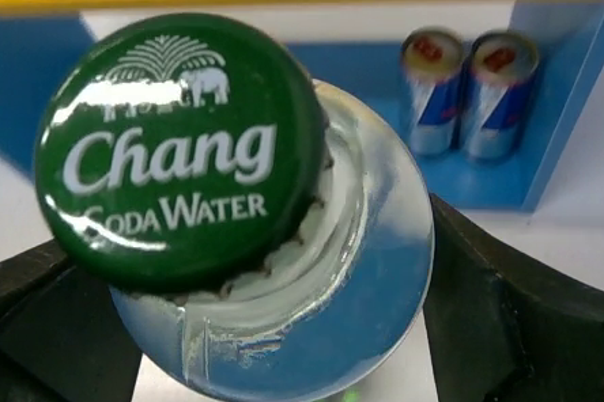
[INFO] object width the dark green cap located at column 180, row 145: 39 millimetres
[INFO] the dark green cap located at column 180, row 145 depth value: 68 millimetres
